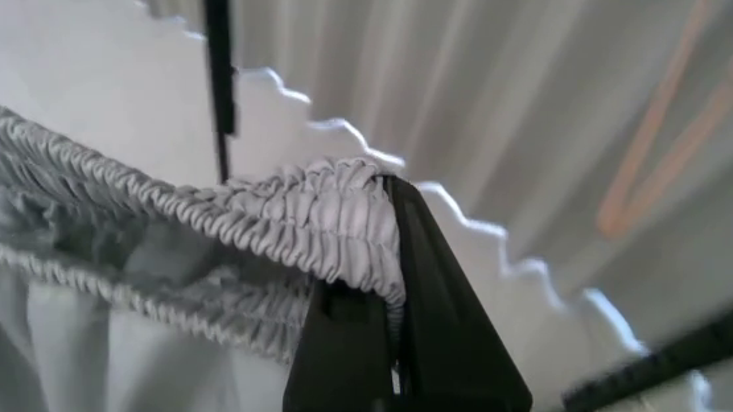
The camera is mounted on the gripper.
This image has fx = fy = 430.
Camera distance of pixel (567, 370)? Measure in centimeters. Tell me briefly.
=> Looks like 113.0 cm.
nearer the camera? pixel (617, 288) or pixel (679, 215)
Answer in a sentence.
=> Pixel (679, 215) is closer to the camera.
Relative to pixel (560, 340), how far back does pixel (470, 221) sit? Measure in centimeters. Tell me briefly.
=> 17.9 cm more distance.
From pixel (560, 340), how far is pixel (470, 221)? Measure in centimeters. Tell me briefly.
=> Looks like 41.3 cm.
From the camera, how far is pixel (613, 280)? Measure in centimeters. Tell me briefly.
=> Roughly 116.0 cm.
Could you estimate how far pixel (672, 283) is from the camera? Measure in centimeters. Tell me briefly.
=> About 106.3 cm from the camera.
